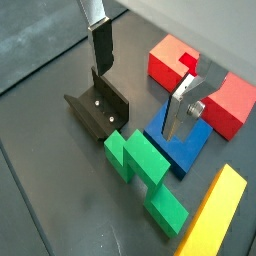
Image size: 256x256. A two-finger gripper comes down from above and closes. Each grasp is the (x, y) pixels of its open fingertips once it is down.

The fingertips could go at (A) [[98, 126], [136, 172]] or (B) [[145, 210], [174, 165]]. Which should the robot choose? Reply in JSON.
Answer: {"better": "B", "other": "finger_hits_object"}

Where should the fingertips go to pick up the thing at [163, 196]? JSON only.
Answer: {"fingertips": [[138, 200], [152, 141]]}

